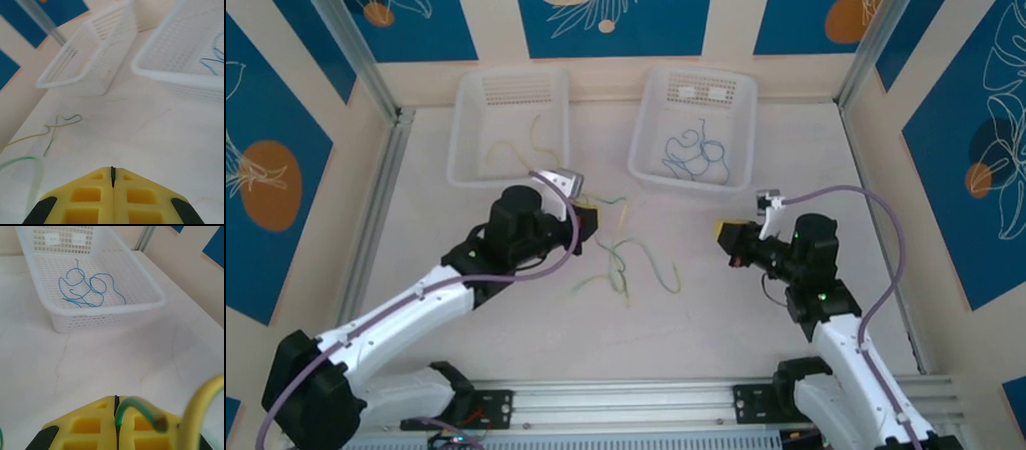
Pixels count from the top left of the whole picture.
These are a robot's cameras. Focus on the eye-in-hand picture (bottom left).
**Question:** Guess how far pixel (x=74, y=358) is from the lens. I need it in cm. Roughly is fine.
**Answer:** About 35 cm.

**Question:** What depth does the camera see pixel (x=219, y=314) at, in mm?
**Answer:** About 648 mm.

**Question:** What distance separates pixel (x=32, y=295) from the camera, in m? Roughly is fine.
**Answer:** About 0.41 m.

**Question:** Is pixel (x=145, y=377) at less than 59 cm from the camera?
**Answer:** Yes.

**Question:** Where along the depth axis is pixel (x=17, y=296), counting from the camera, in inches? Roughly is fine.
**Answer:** About 16 in.

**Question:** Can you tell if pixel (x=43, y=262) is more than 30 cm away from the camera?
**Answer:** Yes.

